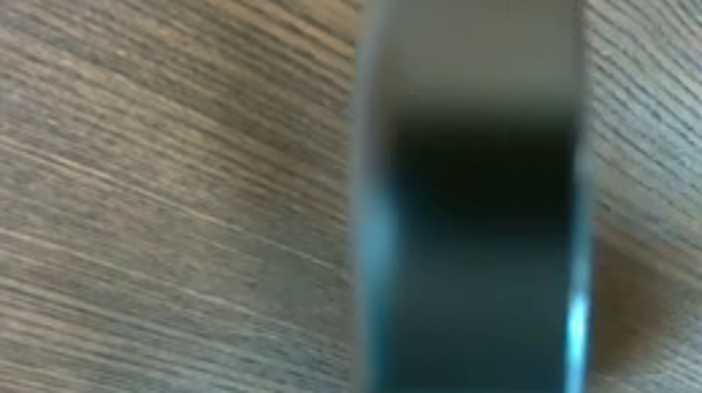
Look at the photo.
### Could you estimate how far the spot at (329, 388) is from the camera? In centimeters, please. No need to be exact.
About 19 cm.

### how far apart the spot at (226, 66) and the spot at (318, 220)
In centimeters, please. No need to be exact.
About 4 cm.

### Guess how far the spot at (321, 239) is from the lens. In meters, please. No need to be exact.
About 0.18 m.

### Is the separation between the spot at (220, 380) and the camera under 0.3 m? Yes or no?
Yes.

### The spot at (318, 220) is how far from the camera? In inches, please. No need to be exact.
About 7 in.

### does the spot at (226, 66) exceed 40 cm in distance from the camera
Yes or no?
No.

